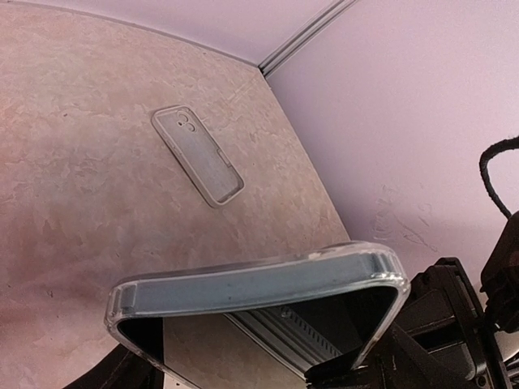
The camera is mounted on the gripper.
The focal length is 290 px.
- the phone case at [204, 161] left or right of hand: Left
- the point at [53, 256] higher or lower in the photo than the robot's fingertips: Higher
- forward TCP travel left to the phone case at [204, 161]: 30.0 cm
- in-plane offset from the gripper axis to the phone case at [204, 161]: Left by 7.5 cm, down by 4.0 cm
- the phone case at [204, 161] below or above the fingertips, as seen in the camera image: Above
